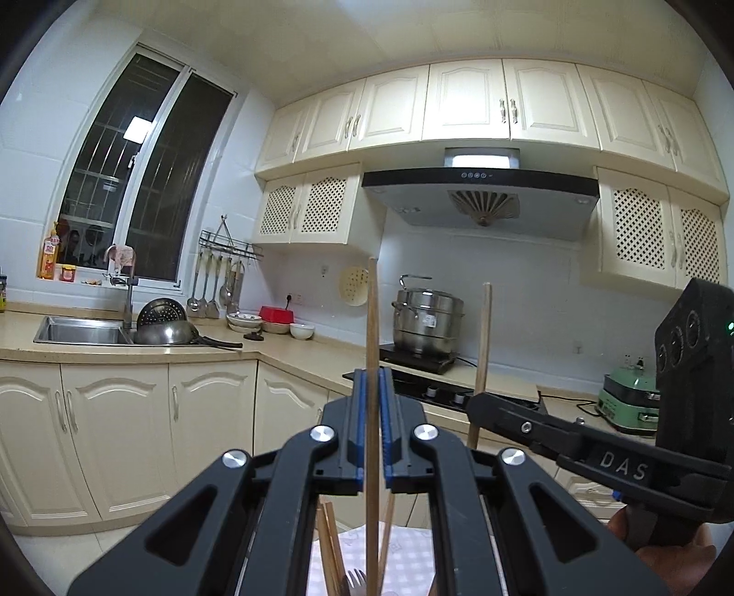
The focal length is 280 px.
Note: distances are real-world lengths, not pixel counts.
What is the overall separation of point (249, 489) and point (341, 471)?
2.7cm

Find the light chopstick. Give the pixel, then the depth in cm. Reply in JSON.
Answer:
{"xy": [373, 321], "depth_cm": 13.7}

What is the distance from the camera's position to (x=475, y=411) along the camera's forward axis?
9.7 centimetres

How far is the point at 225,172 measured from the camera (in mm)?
1395

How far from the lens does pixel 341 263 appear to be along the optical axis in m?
1.679

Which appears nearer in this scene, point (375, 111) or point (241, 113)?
point (375, 111)

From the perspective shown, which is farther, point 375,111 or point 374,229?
point 374,229

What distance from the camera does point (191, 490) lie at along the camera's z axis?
0.166 ft

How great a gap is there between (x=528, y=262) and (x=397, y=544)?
49.00 inches

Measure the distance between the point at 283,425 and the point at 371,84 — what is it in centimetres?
172.8

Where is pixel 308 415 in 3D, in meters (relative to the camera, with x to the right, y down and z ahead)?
(-0.236, 0.416, 1.010)

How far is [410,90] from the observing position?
104.6 centimetres

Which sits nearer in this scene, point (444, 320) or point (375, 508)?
point (375, 508)

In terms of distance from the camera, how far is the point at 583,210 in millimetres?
742

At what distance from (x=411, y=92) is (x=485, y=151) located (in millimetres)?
489

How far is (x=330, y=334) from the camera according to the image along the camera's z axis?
5.535 ft

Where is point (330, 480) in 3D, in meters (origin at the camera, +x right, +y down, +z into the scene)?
(-0.011, 0.047, 0.065)

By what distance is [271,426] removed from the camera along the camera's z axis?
1.105 m
